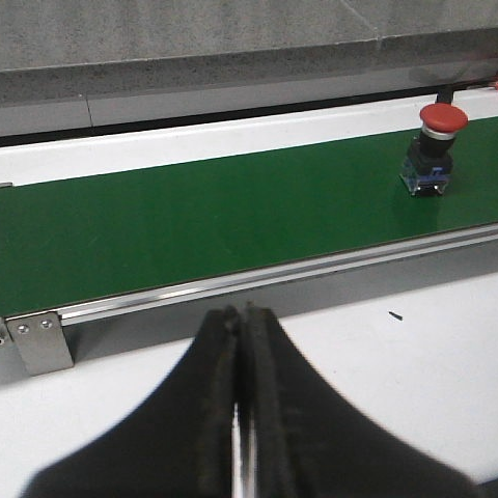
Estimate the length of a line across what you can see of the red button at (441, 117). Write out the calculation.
Actual size ~ 3.6 cm
Edges: (421, 117), (467, 117)
Size in the image = 467 - 421 = 46 px
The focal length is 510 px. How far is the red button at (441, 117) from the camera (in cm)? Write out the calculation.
Depth = focal length * actual size / size in the image = 510 * 3.6 / 46 = 39.9 cm
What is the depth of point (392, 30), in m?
0.66
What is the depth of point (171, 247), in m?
0.40
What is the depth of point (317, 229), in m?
0.42
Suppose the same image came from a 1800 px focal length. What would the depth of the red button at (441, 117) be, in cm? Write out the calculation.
Depth = focal length * actual size / size in the image = 1800 * 3.6 / 46 = 140.9 cm
